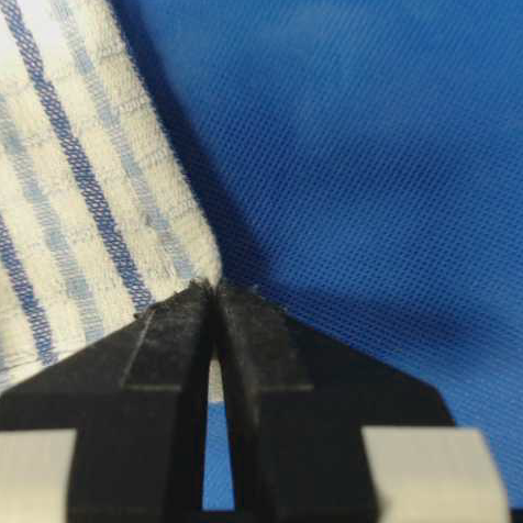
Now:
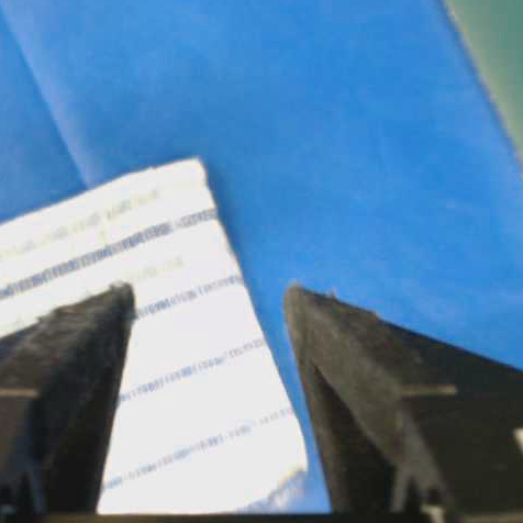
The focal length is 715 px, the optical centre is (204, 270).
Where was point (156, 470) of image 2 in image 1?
out of view
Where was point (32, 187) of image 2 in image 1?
out of view
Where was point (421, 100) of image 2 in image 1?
out of view
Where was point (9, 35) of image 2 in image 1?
out of view
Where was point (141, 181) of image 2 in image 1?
out of view
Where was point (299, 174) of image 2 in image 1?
out of view
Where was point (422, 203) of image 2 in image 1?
out of view
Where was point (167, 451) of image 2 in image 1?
out of view
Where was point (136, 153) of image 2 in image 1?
out of view
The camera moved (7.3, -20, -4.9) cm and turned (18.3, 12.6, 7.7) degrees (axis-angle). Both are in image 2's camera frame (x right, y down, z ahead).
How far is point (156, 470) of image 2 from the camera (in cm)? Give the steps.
Match in image 1: out of view, so can't triangulate
Depth ≈ 26.3 cm
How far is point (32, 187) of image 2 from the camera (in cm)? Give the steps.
Match in image 1: out of view, so can't triangulate
Depth ≈ 28.5 cm
